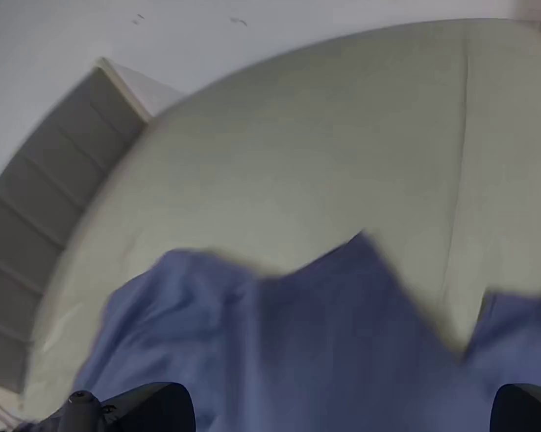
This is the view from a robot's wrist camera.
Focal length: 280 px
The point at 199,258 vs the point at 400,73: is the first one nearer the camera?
Yes.
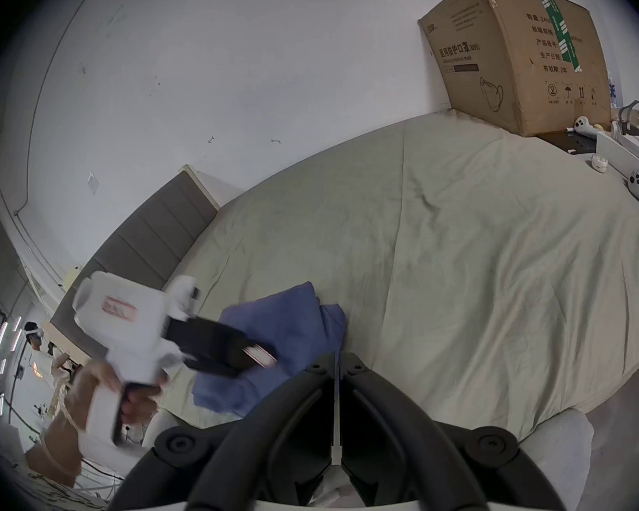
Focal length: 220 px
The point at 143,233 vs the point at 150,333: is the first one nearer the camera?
No.
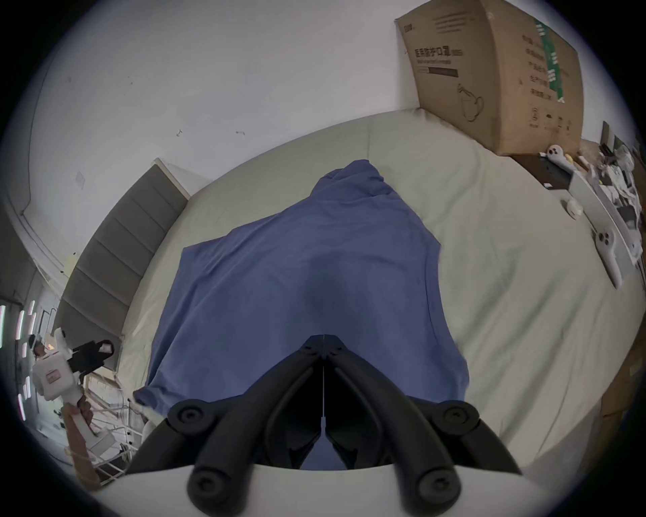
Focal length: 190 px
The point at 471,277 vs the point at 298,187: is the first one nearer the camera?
Yes.
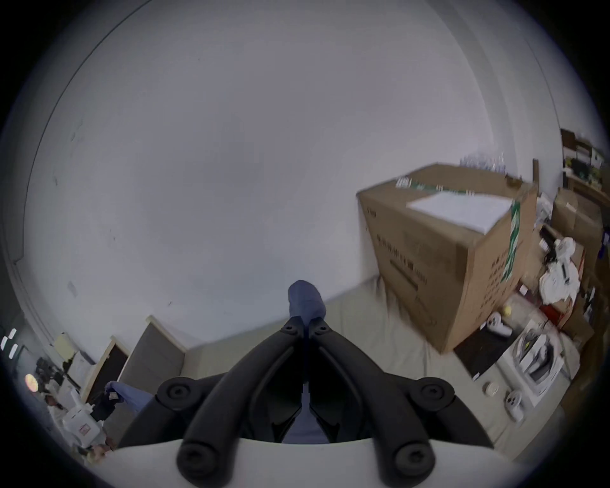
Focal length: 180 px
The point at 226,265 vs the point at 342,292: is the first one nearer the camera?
Yes.
